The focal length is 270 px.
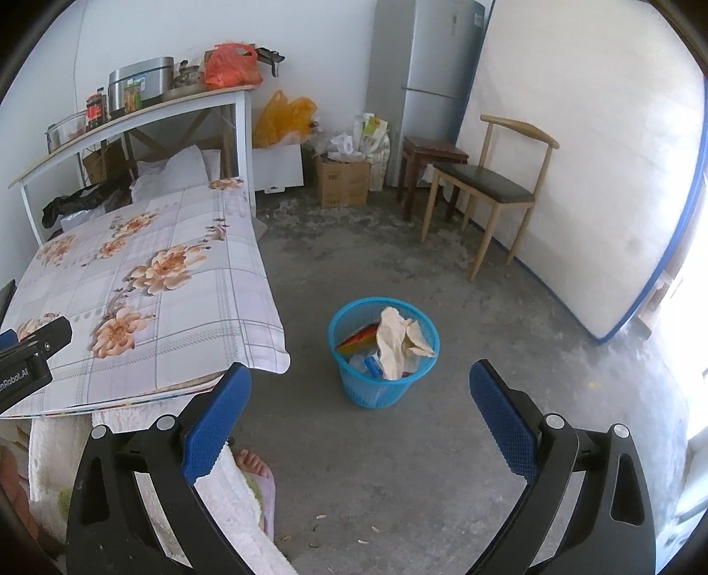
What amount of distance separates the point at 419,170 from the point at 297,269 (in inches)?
31.37

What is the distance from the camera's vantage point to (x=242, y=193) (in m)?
0.55

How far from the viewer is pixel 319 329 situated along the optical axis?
2.845ft

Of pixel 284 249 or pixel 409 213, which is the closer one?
pixel 284 249

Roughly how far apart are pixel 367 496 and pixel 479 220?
4.956ft

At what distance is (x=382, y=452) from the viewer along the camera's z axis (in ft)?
1.94

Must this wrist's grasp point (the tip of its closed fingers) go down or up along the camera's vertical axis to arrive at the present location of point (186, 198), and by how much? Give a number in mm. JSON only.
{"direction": "up", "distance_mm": 248}

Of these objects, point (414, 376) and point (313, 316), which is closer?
point (414, 376)

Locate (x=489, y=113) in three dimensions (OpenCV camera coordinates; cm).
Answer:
(75.2, -105.6, 122.1)

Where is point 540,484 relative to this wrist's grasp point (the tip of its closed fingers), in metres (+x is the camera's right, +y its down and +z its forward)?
(0.041, 0.009, -0.087)

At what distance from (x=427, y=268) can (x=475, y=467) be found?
836 millimetres

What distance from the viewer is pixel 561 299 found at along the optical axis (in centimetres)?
107.3

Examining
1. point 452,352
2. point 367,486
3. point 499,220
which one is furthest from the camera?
point 499,220

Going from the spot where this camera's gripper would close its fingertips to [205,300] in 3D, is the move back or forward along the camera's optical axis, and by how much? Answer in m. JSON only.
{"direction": "forward", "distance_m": 0.149}

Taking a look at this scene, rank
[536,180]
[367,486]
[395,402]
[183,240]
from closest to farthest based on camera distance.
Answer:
[183,240], [367,486], [395,402], [536,180]

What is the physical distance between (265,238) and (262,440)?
94.1 cm

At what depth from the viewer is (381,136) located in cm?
153.8

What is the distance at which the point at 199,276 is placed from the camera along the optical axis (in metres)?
0.31

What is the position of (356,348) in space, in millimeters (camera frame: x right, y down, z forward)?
(-10, 116, 563)

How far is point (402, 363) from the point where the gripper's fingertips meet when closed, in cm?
45.5

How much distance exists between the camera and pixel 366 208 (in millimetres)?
1571

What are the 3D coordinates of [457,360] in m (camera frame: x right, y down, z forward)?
(0.307, 0.217, 0.821)

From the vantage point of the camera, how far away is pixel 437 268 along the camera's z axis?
46.59 inches

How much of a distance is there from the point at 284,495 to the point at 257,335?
1.564 ft

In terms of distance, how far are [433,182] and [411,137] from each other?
19.16 inches

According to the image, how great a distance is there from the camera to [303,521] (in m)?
0.44
